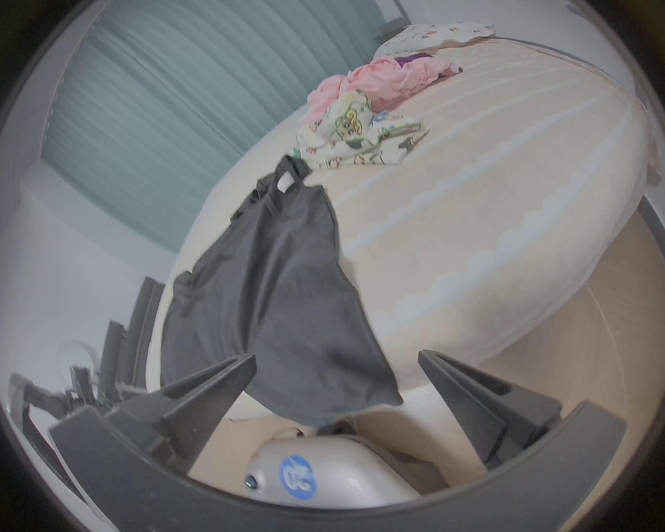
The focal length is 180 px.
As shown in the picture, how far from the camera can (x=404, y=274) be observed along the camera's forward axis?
5.08 inches

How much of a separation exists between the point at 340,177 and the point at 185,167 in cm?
191.9

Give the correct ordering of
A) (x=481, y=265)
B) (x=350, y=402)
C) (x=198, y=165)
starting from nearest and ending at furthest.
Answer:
(x=481, y=265) < (x=350, y=402) < (x=198, y=165)

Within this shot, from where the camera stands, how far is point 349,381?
121mm

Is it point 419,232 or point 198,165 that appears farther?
point 198,165

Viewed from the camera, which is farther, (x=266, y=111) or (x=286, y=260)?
(x=266, y=111)

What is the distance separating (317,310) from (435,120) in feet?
0.970

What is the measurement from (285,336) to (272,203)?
0.201 m

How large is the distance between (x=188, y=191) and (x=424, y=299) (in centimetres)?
218.8

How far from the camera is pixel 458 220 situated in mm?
121

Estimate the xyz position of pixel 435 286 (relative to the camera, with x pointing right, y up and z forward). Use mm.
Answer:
(72, -14, 114)

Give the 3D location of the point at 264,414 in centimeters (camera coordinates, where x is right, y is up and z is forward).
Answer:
(-8.1, -17.8, 17.1)

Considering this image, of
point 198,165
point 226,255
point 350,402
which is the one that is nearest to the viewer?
point 350,402

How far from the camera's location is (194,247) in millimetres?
599

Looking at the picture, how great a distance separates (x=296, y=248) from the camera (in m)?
0.203

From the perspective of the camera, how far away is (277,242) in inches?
9.25

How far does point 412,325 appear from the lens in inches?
4.54

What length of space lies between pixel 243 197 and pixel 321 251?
0.416 m

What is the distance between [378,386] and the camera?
116 mm

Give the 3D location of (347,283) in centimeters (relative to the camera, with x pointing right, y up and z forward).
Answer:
(1.4, -1.4, 15.0)

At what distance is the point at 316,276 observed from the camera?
0.162 m

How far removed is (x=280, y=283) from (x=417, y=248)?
13.8 centimetres

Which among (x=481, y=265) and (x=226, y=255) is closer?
(x=481, y=265)
